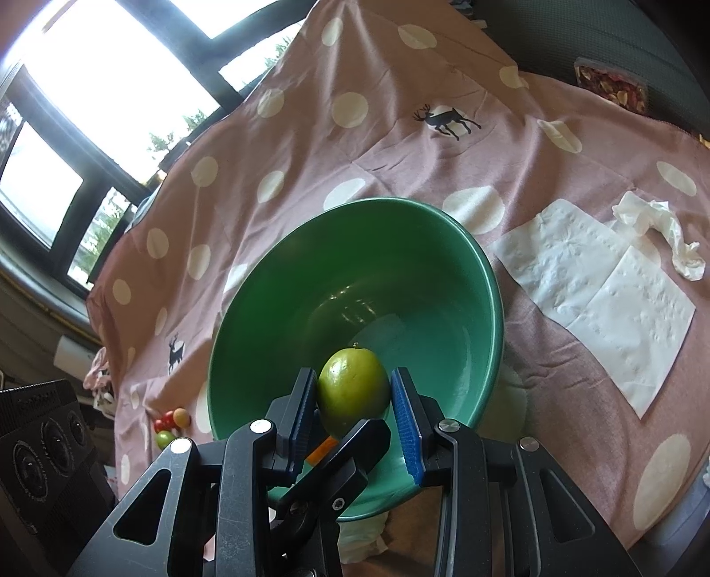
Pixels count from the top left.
Prompt: the surface at 342,73 or the surface at 211,240 nearer to camera
Response: The surface at 342,73 is nearer the lens.

Prompt: Looking at this photo, what's the depth of the can seen at 383,311?
Response: This photo doesn't show any can.

Prompt: Which one is deeper in the image, the surface at 333,251 or the green bowl seen at 444,231?
Response: The surface at 333,251, I'd say.

Prompt: The green lime seen at 353,391 and the surface at 233,106: which is further from the camera?
Response: Farther: the surface at 233,106

